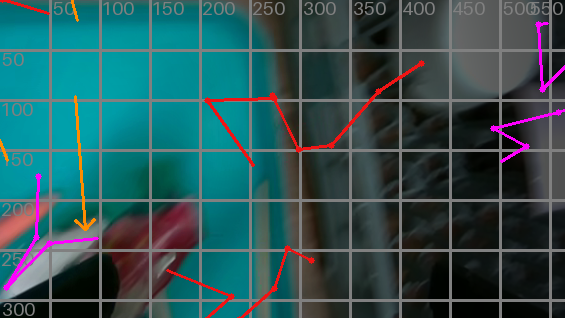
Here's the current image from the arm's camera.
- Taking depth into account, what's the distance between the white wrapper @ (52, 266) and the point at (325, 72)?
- ~9.4 inches
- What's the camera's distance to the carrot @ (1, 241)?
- ~9.0 inches
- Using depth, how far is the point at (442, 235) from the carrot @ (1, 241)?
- ~15.3 inches
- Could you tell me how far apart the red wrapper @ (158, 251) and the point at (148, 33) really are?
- ~6.8 inches
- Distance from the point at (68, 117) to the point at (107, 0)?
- ~3.9 inches
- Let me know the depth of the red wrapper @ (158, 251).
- ~9.5 inches
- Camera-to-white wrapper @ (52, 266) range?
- ~9.0 inches
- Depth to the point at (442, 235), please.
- ~13.7 inches
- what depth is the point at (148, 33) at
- ~10.4 inches
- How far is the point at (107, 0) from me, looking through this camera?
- ~10.1 inches
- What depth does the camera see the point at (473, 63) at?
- ~9.8 inches
